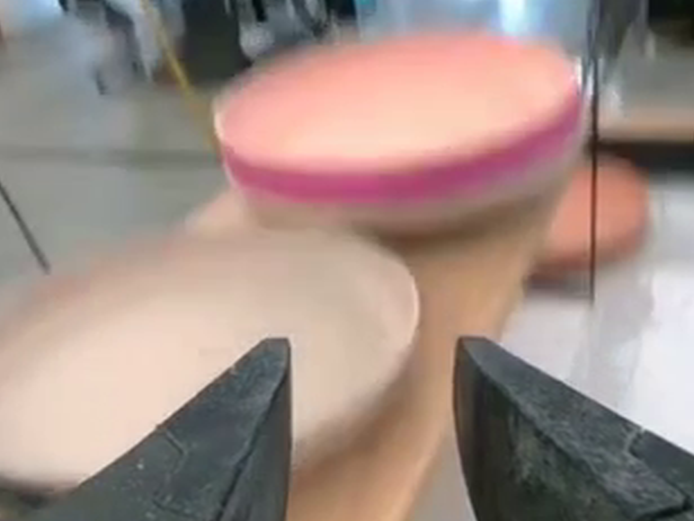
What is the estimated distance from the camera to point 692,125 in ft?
2.469

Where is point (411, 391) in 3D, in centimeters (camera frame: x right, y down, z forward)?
(2.4, 5.0, 28.2)

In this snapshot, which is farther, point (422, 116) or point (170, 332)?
point (422, 116)

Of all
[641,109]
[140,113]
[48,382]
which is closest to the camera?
[48,382]

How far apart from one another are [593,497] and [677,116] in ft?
2.649

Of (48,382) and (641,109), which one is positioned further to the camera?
(641,109)

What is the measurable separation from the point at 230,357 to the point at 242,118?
161mm

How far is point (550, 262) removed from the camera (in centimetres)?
57.6

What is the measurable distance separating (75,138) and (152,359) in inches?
140.38

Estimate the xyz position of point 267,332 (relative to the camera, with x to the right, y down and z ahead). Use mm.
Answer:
(-35, 31, 318)

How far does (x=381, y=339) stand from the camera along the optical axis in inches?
11.63

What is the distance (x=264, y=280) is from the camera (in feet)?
1.144

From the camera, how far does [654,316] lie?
520 mm

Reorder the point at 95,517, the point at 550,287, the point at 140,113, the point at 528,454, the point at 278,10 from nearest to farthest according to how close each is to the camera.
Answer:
the point at 95,517
the point at 528,454
the point at 550,287
the point at 140,113
the point at 278,10

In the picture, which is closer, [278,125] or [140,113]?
[278,125]

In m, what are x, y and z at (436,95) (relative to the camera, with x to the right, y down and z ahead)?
(0.049, -0.092, 0.409)

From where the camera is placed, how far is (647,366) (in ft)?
1.574

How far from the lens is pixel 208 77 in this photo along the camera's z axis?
13.116 ft

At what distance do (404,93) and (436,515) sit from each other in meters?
0.238

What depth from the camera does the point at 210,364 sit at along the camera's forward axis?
0.305 meters

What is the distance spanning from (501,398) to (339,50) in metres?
0.406

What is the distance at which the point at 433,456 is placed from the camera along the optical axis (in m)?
0.258
